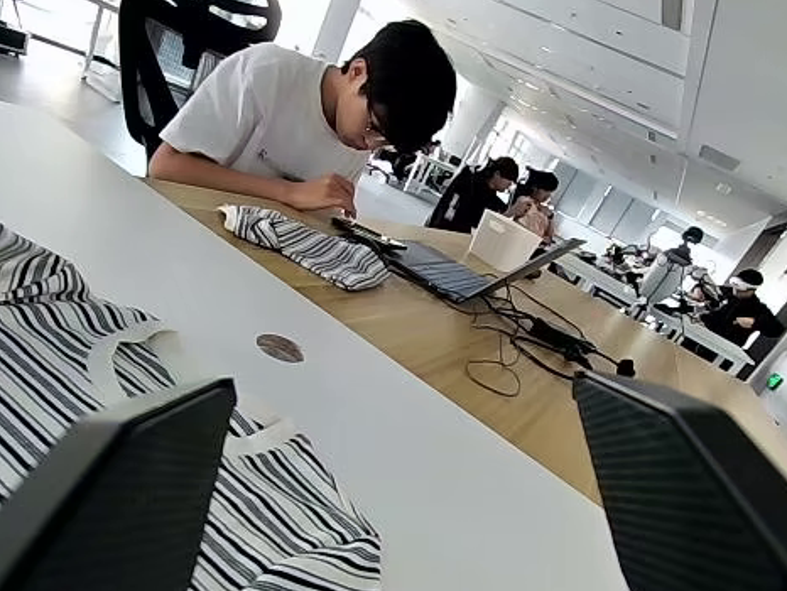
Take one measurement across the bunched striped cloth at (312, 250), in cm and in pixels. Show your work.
Physical size ≈ 24.5 cm
Edges: (224, 217), (386, 279)
Size in pixels = √((386 - 224)² + (279 - 217)²) = 173 px
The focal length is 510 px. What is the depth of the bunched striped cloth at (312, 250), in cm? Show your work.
Depth = focal length · physical size / size in pixels = 510 · 24.5 / 173 = 72.2 cm
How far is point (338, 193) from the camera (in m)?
0.94
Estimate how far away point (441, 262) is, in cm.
103.2
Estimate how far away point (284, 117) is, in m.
0.91
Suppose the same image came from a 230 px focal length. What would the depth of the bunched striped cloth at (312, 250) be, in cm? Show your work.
Depth = focal length · physical size / size in pixels = 230 · 24.5 / 173 = 32.6 cm
